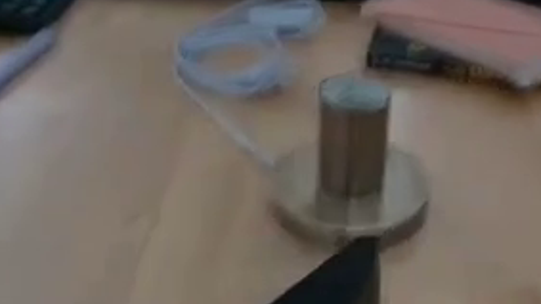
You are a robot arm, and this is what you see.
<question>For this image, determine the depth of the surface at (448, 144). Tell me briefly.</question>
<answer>0.481 m or so.</answer>
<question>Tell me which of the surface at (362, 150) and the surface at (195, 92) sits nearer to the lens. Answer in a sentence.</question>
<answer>The surface at (362, 150) is closer.</answer>
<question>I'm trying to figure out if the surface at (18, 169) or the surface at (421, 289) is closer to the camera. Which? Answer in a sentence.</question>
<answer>The surface at (421, 289) is nearer.</answer>
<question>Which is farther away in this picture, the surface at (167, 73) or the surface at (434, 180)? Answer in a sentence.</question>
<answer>It's the surface at (167, 73).</answer>
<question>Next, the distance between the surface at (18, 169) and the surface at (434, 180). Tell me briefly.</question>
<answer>Estimated: 0.284 m.</answer>
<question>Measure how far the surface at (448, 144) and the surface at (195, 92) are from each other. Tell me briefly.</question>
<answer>About 0.213 m apart.</answer>
